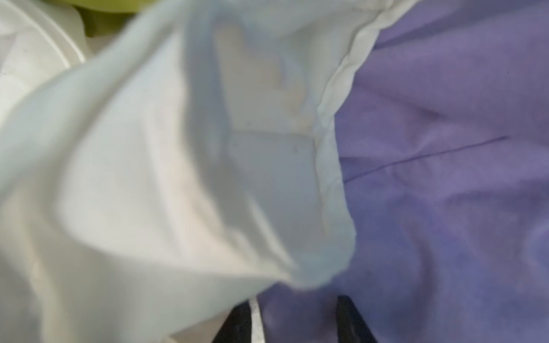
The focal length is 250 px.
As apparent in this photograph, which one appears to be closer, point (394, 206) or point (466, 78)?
point (466, 78)

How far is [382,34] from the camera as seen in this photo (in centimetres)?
8.4

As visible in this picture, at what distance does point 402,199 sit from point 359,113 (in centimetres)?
3.5

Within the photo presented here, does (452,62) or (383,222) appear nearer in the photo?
(452,62)

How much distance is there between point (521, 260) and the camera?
0.257 feet

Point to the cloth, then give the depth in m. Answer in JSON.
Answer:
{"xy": [485, 182], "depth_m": 0.080}

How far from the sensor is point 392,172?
0.299 ft

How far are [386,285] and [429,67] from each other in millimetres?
74

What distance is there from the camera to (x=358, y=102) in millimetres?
90

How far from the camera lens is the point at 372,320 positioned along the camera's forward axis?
91mm

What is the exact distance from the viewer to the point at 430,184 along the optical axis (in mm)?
87

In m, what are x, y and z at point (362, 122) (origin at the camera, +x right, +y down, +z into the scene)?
(0.033, -0.017, 0.089)

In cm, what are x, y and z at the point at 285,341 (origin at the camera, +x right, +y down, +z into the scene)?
(0.5, 6.3, 9.9)

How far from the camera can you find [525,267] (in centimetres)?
7.8

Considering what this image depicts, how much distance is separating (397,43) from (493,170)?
5.2 cm

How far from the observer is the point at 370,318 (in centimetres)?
9.1
